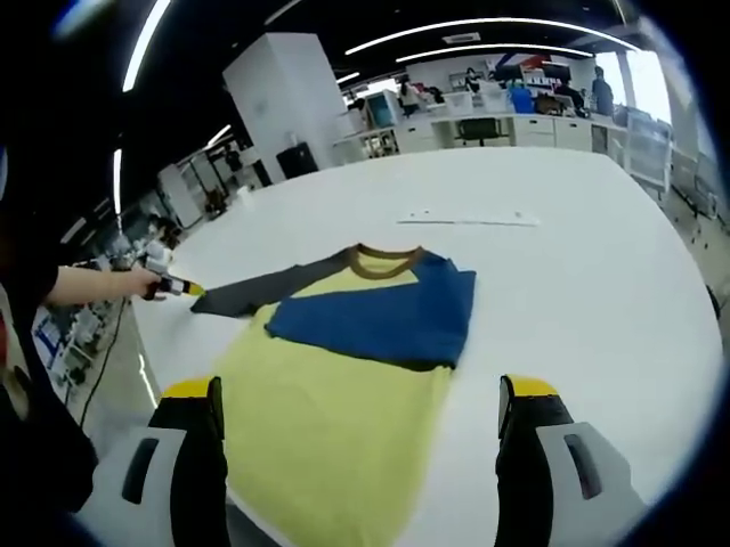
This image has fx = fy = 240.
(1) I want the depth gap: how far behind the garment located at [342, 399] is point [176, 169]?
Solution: Roughly 4.281 m farther from the camera.
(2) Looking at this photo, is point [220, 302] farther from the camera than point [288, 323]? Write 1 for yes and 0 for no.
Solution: 1
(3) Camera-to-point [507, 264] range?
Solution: 0.313 m from the camera.
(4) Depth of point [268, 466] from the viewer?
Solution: About 0.194 m from the camera.
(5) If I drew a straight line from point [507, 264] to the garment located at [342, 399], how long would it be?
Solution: ~0.291 m
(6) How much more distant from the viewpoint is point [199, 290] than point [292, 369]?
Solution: My estimate is 0.247 m.
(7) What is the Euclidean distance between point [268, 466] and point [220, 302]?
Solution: It comes to 0.419 m.
